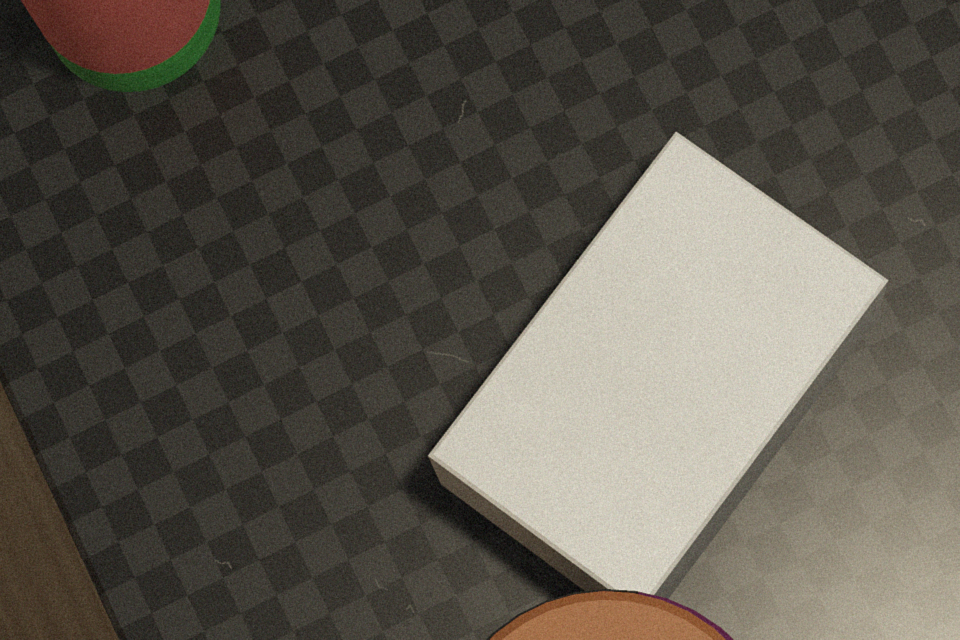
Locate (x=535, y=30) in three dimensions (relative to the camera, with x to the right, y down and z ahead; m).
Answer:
(0.014, -0.071, 0.725)

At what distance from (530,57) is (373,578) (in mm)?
133

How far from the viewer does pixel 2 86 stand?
2.397 feet

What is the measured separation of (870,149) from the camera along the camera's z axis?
0.713 m

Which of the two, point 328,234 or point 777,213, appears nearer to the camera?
point 777,213

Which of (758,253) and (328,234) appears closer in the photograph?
(758,253)

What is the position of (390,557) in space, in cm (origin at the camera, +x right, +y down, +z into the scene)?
(-2.1, 5.6, 69.8)

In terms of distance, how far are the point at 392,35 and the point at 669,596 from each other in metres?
0.154

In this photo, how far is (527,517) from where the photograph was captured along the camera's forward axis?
65.8cm

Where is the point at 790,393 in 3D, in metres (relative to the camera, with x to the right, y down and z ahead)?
(0.069, 0.016, 0.661)

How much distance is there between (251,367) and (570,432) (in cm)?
9.0

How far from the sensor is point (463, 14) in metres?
0.727

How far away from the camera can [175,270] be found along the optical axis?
717mm

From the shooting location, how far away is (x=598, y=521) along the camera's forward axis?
2.156 ft

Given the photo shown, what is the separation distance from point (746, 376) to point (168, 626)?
0.150 meters

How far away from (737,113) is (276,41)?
0.375 ft

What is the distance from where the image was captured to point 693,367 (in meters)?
0.663

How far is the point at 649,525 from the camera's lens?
656mm

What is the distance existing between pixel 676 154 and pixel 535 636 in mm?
134

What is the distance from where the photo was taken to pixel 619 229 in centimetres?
67.2
